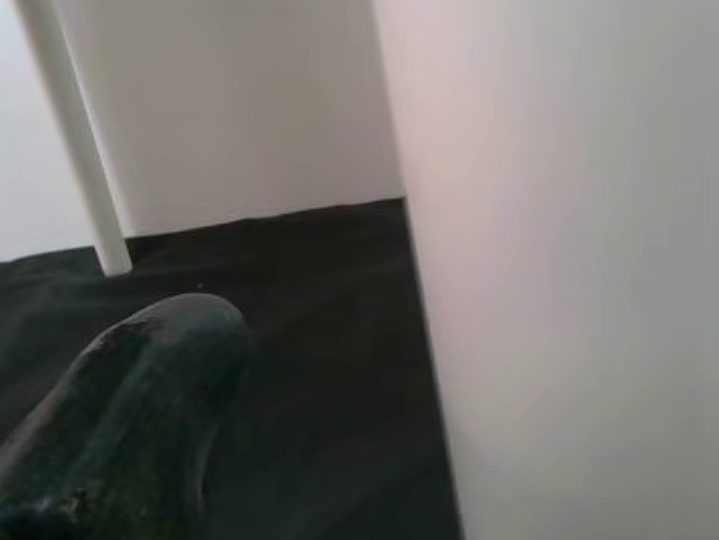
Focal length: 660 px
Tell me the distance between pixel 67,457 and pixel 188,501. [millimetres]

15 mm

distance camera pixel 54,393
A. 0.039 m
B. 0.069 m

B.

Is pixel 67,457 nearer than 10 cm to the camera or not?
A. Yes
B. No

A.

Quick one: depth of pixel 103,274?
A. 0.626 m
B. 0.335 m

A.

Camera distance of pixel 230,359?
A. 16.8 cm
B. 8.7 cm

B.

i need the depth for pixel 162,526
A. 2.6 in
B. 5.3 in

A.

